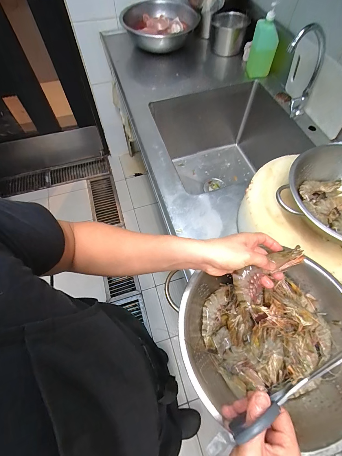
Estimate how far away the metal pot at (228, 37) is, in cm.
105.9
